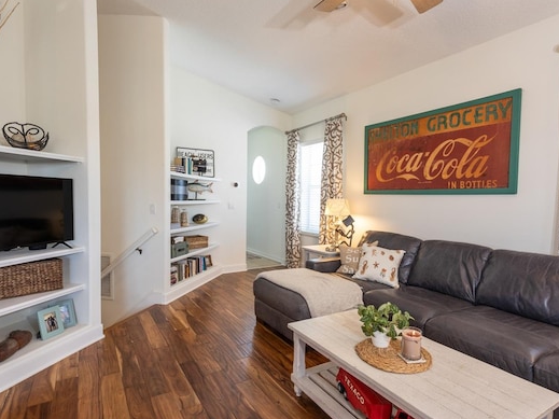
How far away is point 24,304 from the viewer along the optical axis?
2.23m

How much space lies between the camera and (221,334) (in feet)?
9.59

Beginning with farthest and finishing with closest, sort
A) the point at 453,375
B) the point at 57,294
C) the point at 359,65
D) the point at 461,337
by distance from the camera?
the point at 359,65 → the point at 57,294 → the point at 461,337 → the point at 453,375

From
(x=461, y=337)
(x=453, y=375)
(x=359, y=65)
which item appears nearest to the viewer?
(x=453, y=375)

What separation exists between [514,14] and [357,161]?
90.1 inches

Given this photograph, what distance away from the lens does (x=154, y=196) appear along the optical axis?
3.72 metres

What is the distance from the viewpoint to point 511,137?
277 cm

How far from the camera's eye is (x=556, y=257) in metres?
2.30

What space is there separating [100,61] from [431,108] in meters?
3.83

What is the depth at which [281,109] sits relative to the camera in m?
5.67

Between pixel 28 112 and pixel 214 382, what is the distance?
2665mm

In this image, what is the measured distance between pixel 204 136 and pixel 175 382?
361 cm

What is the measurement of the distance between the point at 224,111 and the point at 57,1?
2.68 m

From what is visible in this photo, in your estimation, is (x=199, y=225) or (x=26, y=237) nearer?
(x=26, y=237)

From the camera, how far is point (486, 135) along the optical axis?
296cm

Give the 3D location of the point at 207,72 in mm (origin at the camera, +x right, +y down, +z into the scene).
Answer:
(-1055, -2010, 4638)

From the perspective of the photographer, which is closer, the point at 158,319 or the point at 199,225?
the point at 158,319

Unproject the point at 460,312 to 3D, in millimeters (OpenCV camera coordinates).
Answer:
(1386, 791, 2346)

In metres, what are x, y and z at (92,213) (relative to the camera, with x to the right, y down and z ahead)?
(-1.54, 0.04, 2.63)

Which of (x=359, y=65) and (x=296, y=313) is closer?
(x=296, y=313)

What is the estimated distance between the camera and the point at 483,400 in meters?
1.30

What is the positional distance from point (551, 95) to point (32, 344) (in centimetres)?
454

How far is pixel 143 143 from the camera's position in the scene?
372cm
